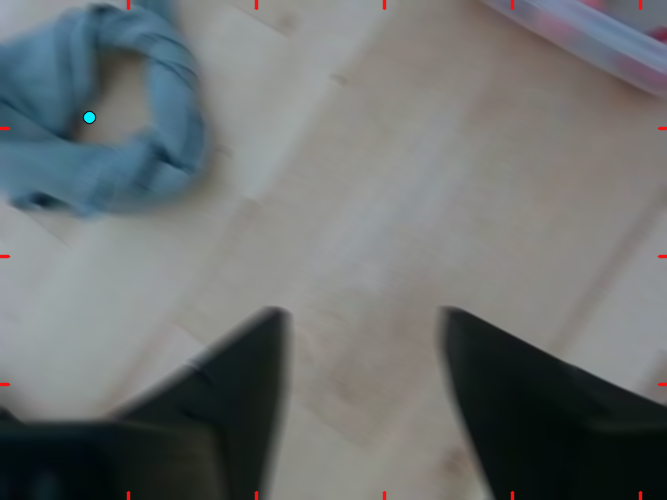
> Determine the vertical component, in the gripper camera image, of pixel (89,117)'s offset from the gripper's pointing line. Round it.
4 centimeters up
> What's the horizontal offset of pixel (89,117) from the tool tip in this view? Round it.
17 centimeters left
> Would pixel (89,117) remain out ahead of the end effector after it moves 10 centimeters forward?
yes
